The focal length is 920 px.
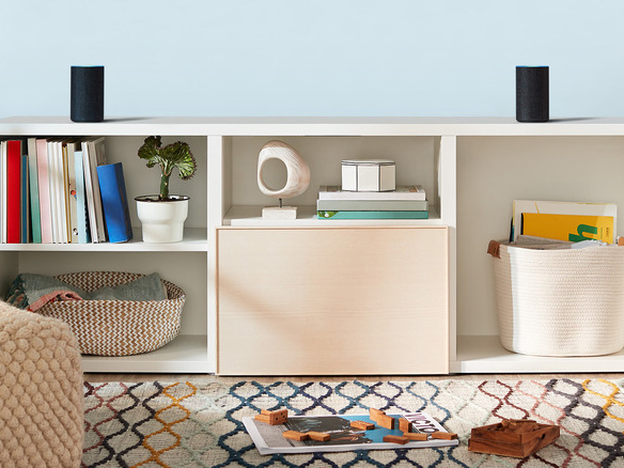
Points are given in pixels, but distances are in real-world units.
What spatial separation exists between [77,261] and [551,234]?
133 centimetres

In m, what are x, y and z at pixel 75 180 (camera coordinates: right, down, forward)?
(-0.60, -0.14, 2.35)

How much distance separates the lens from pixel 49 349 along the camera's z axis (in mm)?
1489

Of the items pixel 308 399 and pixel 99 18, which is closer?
pixel 308 399

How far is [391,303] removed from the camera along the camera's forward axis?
7.52 feet

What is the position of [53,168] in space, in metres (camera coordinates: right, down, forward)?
(-0.65, -0.17, 2.34)

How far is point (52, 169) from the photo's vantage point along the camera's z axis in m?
2.34

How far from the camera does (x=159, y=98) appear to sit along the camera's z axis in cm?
262

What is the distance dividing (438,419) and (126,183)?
1.15 meters

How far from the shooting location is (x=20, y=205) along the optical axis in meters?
2.36

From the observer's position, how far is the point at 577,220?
250cm

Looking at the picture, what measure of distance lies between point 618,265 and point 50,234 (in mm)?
1439

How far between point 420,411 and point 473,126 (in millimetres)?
711

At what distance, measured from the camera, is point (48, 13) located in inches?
103

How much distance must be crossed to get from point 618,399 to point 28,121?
63.9 inches

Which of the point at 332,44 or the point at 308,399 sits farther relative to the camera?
the point at 332,44

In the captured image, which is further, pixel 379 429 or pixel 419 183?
pixel 419 183

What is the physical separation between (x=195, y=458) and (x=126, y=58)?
129 centimetres

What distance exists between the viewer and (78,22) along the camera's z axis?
261cm

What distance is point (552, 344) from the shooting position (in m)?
2.34

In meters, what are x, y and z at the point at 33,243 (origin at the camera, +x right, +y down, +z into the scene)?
(-0.71, 0.02, 2.36)
